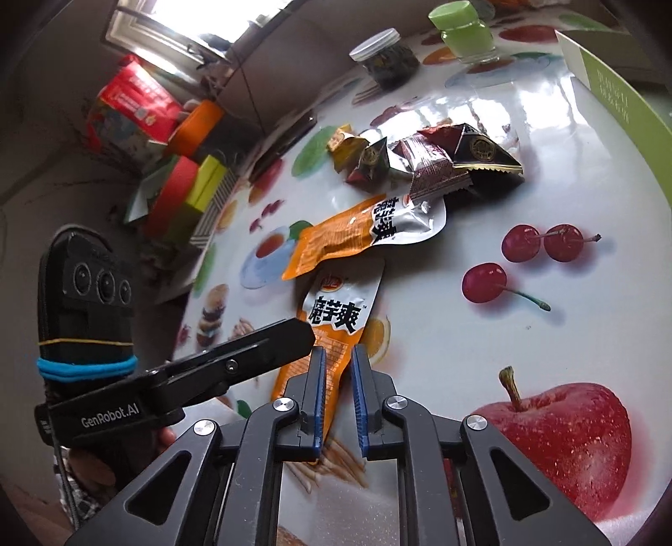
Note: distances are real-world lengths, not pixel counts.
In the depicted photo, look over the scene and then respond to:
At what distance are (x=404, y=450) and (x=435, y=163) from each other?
0.418 feet

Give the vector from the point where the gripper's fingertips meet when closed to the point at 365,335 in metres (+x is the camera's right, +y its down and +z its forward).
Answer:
(0.014, -0.011, 0.001)

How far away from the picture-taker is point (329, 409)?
0.12 metres

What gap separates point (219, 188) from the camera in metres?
0.53

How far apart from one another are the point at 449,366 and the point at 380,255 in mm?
73

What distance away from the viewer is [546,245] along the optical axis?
0.08 meters

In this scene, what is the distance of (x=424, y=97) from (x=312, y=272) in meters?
0.19

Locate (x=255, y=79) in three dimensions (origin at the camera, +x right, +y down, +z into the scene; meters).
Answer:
(-0.199, -0.514, 0.469)

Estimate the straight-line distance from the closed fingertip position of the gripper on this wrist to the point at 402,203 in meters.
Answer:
0.09

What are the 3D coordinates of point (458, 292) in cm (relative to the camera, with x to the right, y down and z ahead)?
(5.4, 0.3, 10.4)

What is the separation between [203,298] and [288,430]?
1.084ft

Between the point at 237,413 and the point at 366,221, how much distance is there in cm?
17.5

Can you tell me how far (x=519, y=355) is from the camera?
2.99 inches

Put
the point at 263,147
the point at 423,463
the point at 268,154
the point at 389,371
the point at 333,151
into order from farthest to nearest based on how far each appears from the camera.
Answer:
1. the point at 263,147
2. the point at 268,154
3. the point at 333,151
4. the point at 389,371
5. the point at 423,463

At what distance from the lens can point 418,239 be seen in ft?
0.40

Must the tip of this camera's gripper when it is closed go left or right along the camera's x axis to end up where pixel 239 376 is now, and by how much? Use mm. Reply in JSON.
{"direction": "left", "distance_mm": 40}

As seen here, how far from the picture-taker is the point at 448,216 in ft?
0.40

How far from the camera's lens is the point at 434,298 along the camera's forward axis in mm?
112

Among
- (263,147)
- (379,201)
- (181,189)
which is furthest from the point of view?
(263,147)

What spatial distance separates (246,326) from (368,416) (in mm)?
174

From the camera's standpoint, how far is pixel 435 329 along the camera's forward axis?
10.5 centimetres

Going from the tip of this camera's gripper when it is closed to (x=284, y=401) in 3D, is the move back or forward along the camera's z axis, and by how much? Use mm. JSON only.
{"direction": "back", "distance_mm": 50}

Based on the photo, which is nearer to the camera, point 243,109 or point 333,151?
point 333,151

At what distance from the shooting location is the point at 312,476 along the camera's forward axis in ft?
0.37

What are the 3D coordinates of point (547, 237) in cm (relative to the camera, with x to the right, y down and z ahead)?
(9.0, -2.1, 8.1)

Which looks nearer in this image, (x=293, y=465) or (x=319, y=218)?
(x=293, y=465)
